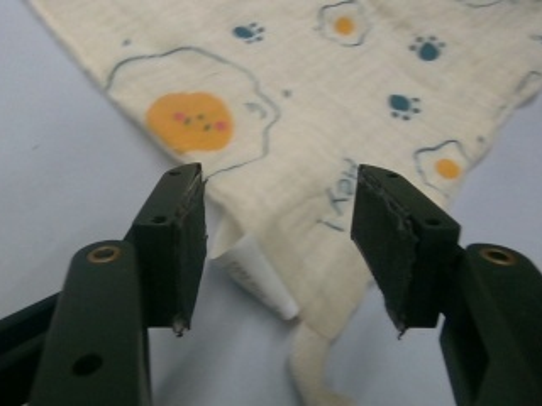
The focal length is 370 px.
Depth check: is pixel (371,264) in front of pixel (16,31) from the camera's point of view? Return JSON.
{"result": true}
Which one's nearer, pixel (385,173) or pixel (483,95)? Return JSON.
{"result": "pixel (385,173)"}
How far away does pixel (49,92) sit from the point where this was shot in millimetres? Return JSON.
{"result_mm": 154}
